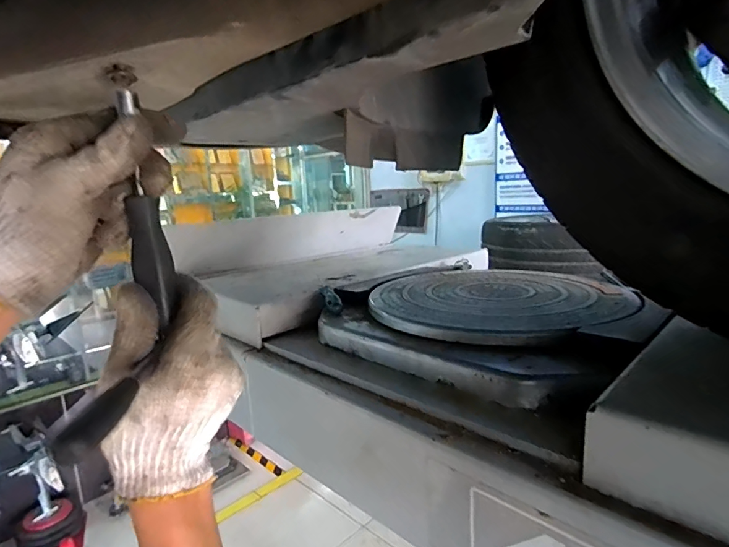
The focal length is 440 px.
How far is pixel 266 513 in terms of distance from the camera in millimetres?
2079

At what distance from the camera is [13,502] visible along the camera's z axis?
1.855 metres

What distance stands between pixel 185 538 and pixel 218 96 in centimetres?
30.0

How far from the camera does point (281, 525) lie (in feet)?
6.601

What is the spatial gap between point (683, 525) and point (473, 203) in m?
2.483

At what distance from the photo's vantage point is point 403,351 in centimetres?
45.7

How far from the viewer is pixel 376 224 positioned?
41.80 inches

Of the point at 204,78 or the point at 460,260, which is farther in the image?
the point at 460,260

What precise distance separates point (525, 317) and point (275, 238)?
1.853ft

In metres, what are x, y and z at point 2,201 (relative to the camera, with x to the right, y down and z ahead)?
(-0.204, -0.041, 0.246)

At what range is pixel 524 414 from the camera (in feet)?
1.198

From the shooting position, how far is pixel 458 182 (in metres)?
2.712

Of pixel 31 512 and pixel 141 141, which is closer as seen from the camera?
pixel 141 141

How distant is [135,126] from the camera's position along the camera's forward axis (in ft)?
0.893

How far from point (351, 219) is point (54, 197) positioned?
2.527 ft

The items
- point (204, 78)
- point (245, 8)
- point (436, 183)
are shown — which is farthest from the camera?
point (436, 183)

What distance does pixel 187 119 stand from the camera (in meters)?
0.352

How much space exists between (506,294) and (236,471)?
2.242 metres

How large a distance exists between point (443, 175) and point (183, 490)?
270.9 centimetres

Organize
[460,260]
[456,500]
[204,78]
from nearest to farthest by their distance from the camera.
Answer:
[204,78] → [456,500] → [460,260]

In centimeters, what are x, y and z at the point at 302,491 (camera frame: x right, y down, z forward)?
(-30.9, 107.8, 216.0)

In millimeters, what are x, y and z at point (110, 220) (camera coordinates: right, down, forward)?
(-172, -36, 295)

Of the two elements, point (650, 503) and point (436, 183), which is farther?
point (436, 183)
